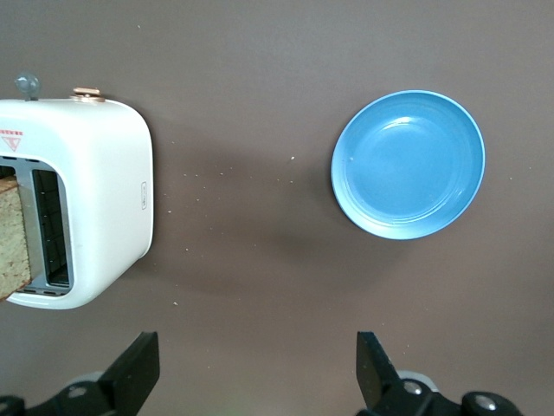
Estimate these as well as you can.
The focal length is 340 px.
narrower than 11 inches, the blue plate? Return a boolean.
true

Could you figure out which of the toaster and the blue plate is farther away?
That would be the blue plate.

